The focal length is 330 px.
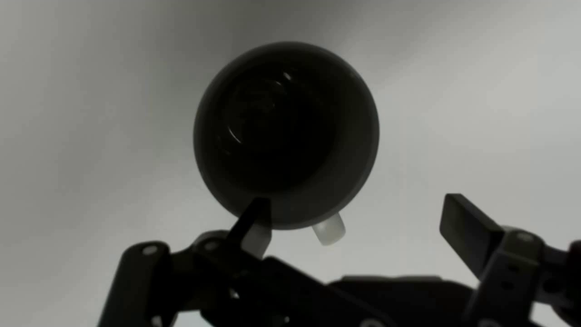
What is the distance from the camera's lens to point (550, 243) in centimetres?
36.8

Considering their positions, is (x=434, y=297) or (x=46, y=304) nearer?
(x=434, y=297)

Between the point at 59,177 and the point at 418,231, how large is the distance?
31.7 centimetres

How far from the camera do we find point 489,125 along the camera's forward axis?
0.315 metres

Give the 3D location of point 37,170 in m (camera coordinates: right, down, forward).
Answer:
(-0.190, 0.004, 0.249)

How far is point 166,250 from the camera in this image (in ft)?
0.349

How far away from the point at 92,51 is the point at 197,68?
0.072 meters

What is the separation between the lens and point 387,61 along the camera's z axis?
0.918 feet

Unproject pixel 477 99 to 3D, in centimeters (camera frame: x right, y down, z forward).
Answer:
(17.0, -6.0, 30.6)

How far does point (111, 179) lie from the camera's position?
0.261 meters

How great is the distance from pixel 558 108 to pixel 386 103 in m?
0.181

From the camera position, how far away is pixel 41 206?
0.256 m

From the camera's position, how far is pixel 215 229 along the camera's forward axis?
288 mm

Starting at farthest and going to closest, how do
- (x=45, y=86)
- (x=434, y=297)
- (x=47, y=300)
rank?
(x=47, y=300)
(x=45, y=86)
(x=434, y=297)

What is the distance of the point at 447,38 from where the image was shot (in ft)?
0.935

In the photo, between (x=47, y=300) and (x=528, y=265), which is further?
(x=47, y=300)

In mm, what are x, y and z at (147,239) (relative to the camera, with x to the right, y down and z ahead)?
(-121, 62, 278)

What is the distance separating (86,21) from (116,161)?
0.100 meters

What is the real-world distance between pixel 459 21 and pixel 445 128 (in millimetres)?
91

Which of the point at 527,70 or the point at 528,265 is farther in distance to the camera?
the point at 527,70

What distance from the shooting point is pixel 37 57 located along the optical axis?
23.1 centimetres

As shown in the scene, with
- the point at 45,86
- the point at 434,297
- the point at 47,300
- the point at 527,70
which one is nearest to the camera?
the point at 434,297

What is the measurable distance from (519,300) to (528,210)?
1.092ft
